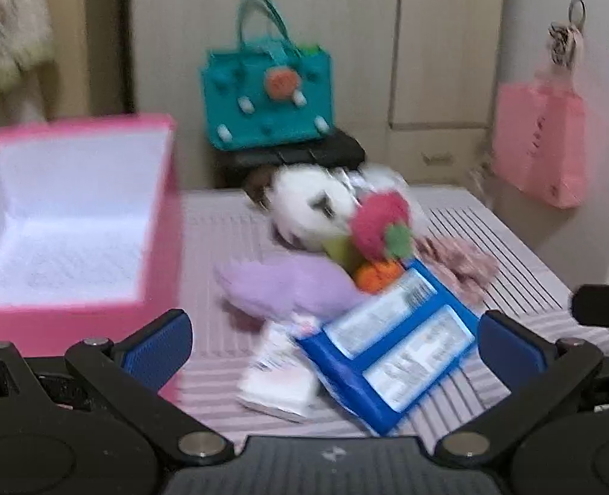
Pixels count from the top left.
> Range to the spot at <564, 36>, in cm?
The camera is separated from the spot at <564, 36> by 84.2 cm.
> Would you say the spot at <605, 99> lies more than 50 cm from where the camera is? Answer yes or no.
yes
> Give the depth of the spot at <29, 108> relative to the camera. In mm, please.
In camera coordinates, the spot at <29, 108> has a depth of 1032 mm.
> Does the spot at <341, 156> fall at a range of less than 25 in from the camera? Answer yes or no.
no
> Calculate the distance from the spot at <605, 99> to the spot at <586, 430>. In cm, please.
The Euclidean distance from the spot at <605, 99> to the spot at <586, 430> measures 101.0 cm.
